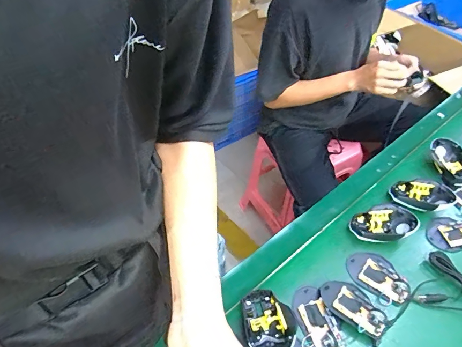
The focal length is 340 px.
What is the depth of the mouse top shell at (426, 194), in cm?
69.9
